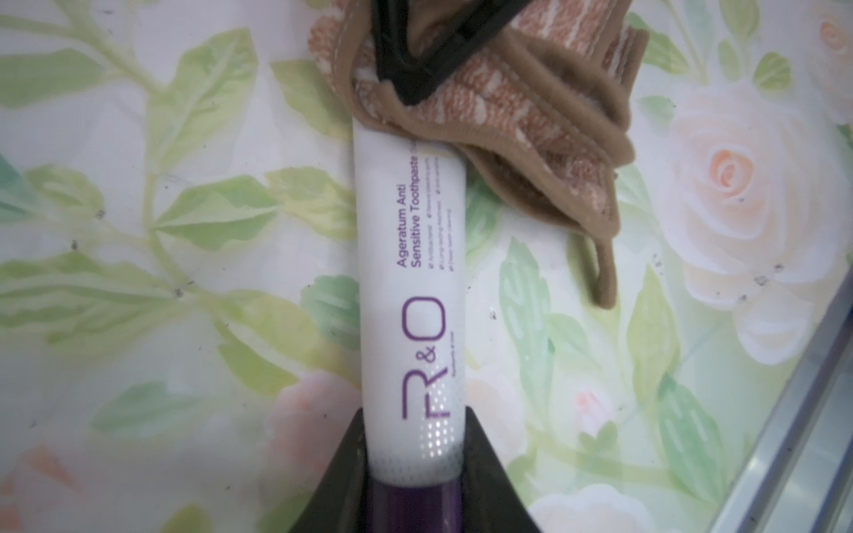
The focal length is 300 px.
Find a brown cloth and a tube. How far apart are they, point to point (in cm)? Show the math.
Brown cloth: at (531, 108), depth ≈ 9.2 cm
Tube: at (410, 174), depth ≈ 9.4 cm
Gap across the image ≈ 4.2 cm
Depth gap = 9.4 - 9.2 = 0.2 cm
Total distance = √(gap across the image² + depth gap²) = √(4.2² + 0.2²) = 4.2 cm
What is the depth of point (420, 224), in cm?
9.1
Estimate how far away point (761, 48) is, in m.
0.17
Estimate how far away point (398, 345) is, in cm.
8.3
